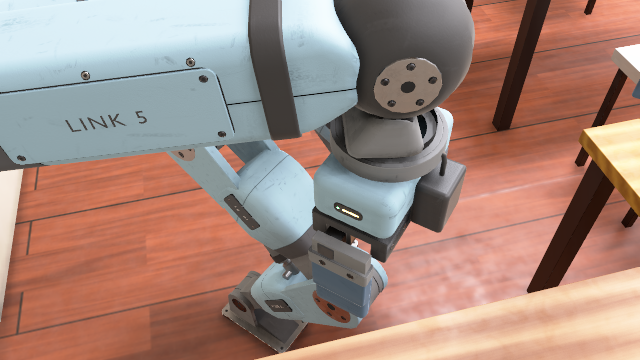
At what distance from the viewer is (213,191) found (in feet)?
3.605

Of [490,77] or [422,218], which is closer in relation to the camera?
[422,218]

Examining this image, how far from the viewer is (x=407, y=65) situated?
0.252m

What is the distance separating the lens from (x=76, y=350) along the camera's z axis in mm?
1544

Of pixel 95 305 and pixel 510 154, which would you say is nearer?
pixel 95 305

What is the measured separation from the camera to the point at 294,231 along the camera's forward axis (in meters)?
1.049

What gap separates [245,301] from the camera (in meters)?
1.474

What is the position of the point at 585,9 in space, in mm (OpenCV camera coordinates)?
(1255, -806, 2628)

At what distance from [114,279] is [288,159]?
35.92 inches

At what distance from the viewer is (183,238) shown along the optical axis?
1.795 metres

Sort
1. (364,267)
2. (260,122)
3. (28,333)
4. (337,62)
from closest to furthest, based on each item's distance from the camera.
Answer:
(337,62)
(260,122)
(364,267)
(28,333)

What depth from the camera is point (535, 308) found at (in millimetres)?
735

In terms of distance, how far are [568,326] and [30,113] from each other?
681mm

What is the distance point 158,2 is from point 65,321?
5.125ft

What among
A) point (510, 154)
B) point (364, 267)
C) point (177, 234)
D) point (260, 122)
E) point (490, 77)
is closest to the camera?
point (260, 122)

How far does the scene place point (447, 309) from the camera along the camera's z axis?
5.285 feet

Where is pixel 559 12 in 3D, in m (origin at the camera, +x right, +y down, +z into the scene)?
(1.141, -0.798, 2.650)

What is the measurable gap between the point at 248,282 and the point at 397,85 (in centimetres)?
130.6

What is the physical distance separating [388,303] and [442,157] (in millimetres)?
1365

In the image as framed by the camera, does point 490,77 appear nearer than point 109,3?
No

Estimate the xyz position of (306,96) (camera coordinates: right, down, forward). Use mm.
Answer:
(-6, -40, 267)

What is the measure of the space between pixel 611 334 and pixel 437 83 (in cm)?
59.9

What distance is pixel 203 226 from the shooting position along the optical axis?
182.6cm
